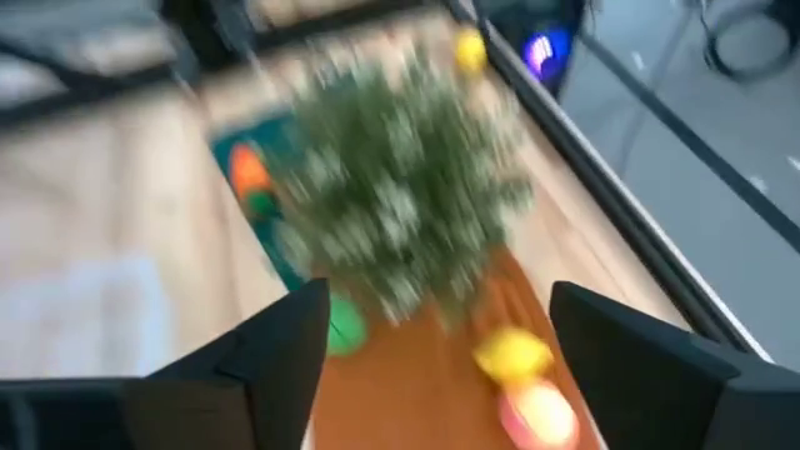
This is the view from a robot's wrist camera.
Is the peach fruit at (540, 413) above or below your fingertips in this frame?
below
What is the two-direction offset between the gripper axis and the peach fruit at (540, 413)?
9.6 cm right, 17.7 cm down
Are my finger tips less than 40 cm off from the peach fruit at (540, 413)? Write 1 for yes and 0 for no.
1
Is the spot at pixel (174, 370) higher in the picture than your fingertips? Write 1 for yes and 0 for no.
0
